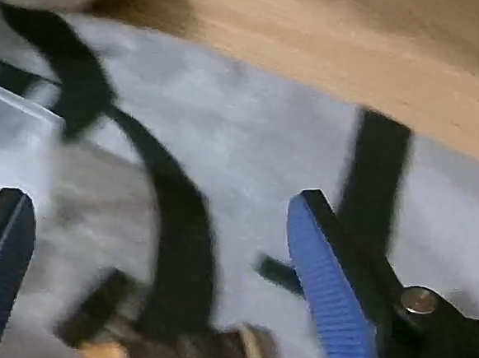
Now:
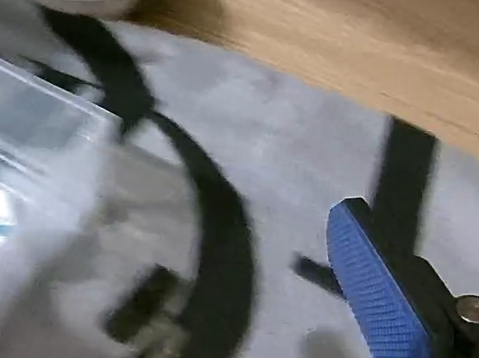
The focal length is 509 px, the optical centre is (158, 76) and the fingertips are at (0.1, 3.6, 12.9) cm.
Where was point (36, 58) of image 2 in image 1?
out of view
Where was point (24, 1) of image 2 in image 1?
out of view
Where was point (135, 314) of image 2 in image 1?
[89, 319]
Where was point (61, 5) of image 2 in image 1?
[18, 0]
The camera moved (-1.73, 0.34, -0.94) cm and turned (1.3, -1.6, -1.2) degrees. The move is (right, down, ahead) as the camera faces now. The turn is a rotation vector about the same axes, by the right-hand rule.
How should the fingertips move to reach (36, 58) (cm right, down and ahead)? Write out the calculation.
Match in image 1: out of view, so can't triangulate
Depth by eye ≈ 35.0 cm
Right of the camera ≈ -8.6 cm
Down from the camera ≈ -1.3 cm
Offset = (right, down, depth) - fingertips = (-8.6, -1.3, 35.0) - (0.1, 3.6, 12.9) = (-8.7, -4.9, 22.1) cm
Would the fingertips close on that exact spot? no
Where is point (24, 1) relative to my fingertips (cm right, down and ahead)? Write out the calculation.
Match in image 1: out of view, so can't triangulate
Depth by eye ≈ 35.0 cm
Right of the camera ≈ -9.5 cm
Down from the camera ≈ -5.4 cm
Offset = (right, down, depth) - fingertips = (-9.5, -5.4, 35.0) - (0.1, 3.6, 12.9) = (-9.6, -9.0, 22.1) cm
Would the fingertips close on that exact spot? no
